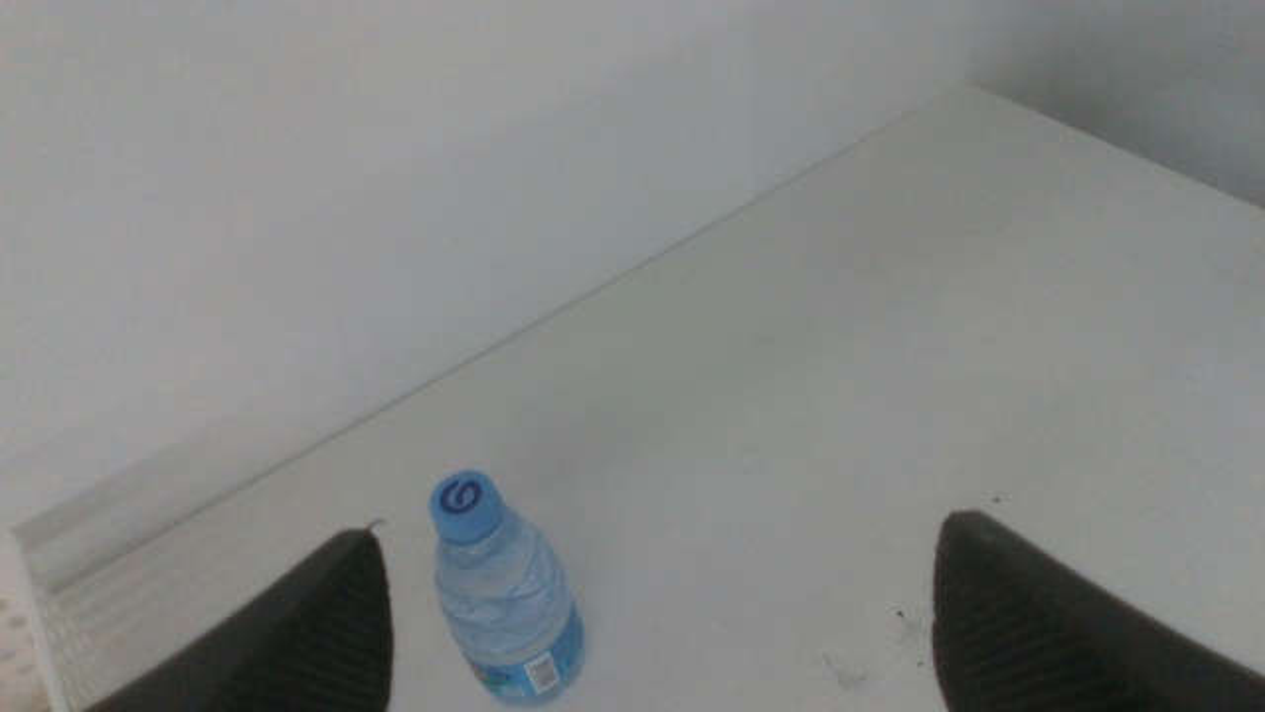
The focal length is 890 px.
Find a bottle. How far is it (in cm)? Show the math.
Location: (510, 614)
Endpoints: (442, 609), (559, 565)
Size in the image = √((559 − 442)² + (609 − 565)²) = 125 px
True size ≈ 6.1 cm
Distance from the camera = focal length × true size ÷ size in the image = 890 × 6.1 ÷ 125 = 43.4 cm
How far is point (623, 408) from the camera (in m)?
0.652
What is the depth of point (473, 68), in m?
0.571
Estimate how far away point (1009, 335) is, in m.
0.647
